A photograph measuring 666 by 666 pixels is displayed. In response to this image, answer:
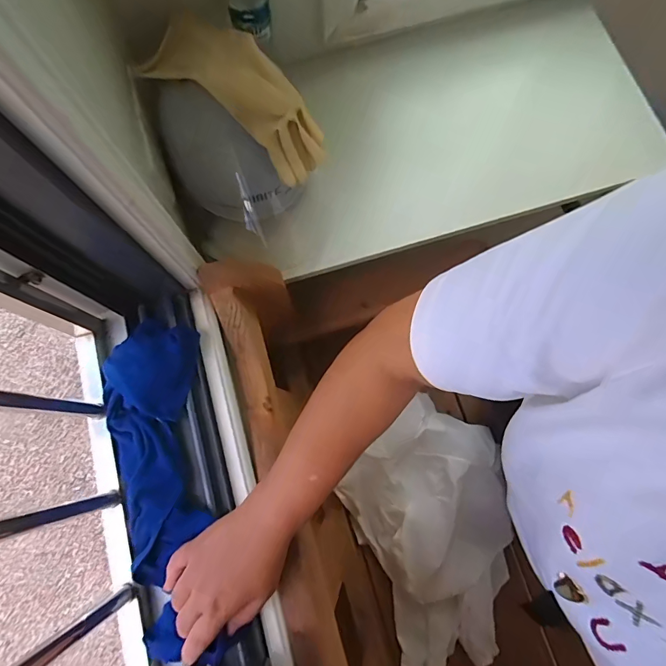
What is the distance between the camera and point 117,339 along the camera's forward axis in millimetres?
575

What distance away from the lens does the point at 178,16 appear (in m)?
0.598

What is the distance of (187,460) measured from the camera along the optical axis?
1.607ft

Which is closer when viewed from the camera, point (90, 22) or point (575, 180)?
point (90, 22)

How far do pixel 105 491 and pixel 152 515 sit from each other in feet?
0.263

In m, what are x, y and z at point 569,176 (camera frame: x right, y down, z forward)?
(0.492, -0.324, 0.862)

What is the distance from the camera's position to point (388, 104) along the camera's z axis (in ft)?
2.703

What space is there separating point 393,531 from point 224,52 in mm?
844

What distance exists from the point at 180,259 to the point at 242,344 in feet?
0.440

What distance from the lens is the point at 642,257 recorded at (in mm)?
169

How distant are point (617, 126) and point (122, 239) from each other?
2.859ft

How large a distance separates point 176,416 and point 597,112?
0.891 metres

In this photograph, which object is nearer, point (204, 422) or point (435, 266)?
point (204, 422)

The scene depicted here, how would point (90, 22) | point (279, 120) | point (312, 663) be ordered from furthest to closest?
point (90, 22), point (279, 120), point (312, 663)

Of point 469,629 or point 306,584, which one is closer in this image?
point 306,584

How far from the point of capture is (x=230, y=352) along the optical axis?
1.791 feet

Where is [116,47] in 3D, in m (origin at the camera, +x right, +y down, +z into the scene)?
(-0.320, -0.422, 0.612)

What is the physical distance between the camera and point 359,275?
2.292 feet

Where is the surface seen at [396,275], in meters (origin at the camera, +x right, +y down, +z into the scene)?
(0.109, -0.099, 0.713)

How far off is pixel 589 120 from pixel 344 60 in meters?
0.474

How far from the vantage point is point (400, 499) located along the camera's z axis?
819 mm

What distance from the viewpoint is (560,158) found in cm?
84.5

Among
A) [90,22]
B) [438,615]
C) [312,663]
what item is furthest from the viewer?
[438,615]
